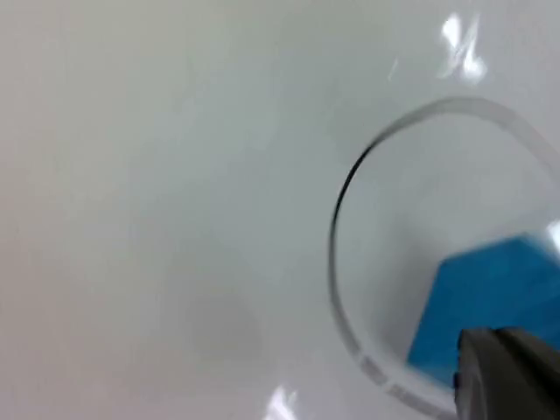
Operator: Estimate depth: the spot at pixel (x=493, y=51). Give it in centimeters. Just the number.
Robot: 29
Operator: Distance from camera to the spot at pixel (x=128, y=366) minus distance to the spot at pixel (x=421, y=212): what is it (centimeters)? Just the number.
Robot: -5
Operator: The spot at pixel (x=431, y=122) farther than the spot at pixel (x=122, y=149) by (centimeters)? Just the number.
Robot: 5
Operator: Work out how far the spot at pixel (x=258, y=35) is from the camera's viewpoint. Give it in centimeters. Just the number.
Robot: 25
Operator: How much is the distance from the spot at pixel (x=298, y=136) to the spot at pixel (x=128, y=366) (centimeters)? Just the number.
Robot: 12
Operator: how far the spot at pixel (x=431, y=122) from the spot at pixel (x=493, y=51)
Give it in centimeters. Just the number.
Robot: 6
